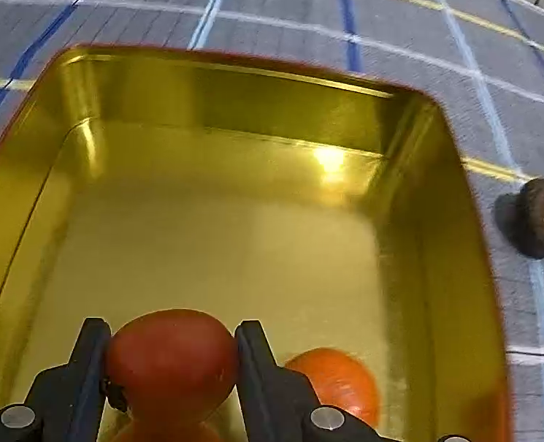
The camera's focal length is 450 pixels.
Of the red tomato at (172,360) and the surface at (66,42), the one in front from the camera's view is the red tomato at (172,360).
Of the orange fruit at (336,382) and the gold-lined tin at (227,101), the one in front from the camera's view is the orange fruit.
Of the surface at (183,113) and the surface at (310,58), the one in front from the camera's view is the surface at (183,113).
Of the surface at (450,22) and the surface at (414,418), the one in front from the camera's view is the surface at (414,418).
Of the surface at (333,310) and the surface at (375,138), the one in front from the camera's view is the surface at (333,310).
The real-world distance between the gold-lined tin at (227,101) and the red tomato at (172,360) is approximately 14 cm.
